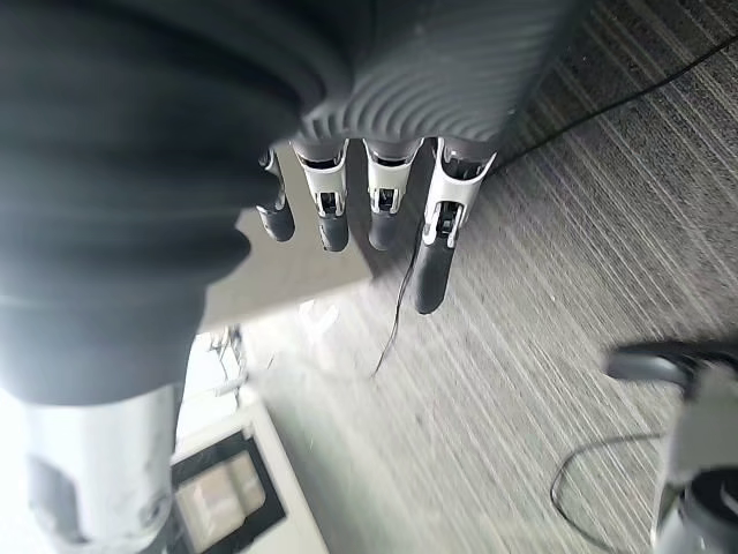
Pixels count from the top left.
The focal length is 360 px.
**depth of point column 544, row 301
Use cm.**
66.7 centimetres, roughly.

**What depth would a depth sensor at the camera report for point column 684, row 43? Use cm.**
The depth is 44.0 centimetres.

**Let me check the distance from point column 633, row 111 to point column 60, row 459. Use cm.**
Around 68.8 centimetres.

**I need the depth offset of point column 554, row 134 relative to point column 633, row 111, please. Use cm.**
The gap is 8.6 centimetres.

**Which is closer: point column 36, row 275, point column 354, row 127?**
It looks like point column 36, row 275 is nearer.

